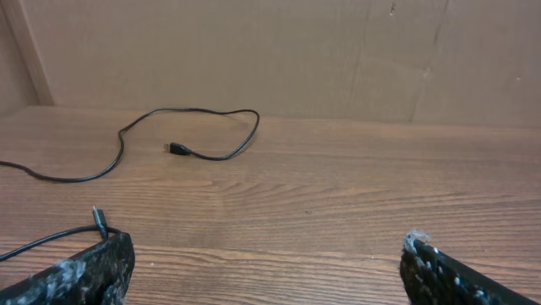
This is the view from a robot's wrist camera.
> Which way is the small plug at (173, 147) from the fingertips, left or right, and how far? A rough figure will do.
left by 17 centimetres
> How far does the arm still need to advance before the fingertips are even with the small plug at (173, 147)? A rough figure will do.
35 centimetres
